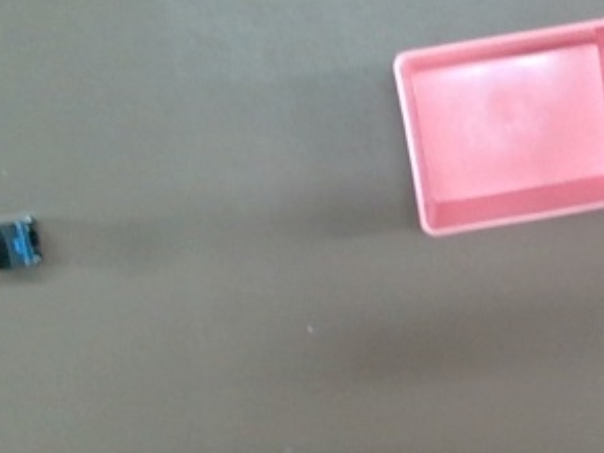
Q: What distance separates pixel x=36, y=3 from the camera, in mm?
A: about 559 millimeters
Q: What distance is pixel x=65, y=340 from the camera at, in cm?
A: about 59.3 centimeters
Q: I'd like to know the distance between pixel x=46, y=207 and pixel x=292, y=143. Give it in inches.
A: about 6.8 inches
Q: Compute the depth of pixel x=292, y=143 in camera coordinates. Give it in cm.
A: about 55.0 centimeters
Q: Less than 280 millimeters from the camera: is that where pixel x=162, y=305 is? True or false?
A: false
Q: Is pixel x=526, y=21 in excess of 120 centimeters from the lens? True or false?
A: false
